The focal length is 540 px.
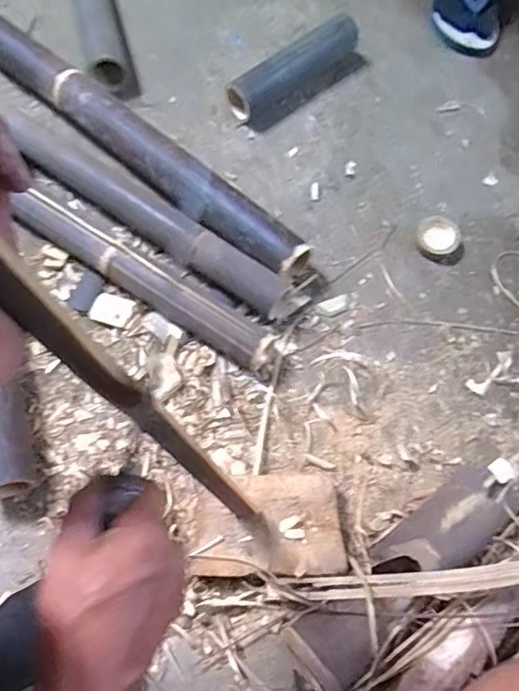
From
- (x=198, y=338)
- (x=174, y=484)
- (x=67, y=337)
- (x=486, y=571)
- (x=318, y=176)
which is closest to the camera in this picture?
(x=67, y=337)

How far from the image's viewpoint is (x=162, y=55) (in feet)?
3.079

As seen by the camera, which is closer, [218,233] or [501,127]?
[218,233]

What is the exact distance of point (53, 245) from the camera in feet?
2.529

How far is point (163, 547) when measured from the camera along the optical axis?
29.2 cm

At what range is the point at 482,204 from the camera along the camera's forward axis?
83.5 centimetres

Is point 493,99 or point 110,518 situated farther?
point 493,99

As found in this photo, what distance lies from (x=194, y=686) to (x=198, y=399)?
33.0 cm

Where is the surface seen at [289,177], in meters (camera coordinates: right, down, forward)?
(0.045, -0.254, 0.846)

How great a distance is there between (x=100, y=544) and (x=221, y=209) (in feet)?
1.786

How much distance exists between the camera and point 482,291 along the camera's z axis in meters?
0.779

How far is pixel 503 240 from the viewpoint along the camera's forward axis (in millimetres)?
810

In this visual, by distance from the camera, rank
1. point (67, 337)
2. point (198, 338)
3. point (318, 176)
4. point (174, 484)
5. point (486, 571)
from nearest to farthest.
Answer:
point (67, 337)
point (486, 571)
point (174, 484)
point (198, 338)
point (318, 176)

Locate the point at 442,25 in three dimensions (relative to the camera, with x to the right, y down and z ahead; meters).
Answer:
(0.311, -0.541, 0.975)

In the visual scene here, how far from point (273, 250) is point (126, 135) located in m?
0.294

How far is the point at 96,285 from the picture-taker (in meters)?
0.762

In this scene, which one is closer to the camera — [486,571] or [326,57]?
[486,571]

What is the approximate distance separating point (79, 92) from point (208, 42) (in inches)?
9.89

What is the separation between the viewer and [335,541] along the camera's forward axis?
58.4 centimetres

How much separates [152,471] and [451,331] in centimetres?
44.3

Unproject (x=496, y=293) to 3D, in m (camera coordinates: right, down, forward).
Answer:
(0.335, -0.072, 0.778)

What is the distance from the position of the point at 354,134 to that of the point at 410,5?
0.976 ft

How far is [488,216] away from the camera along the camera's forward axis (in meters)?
0.828
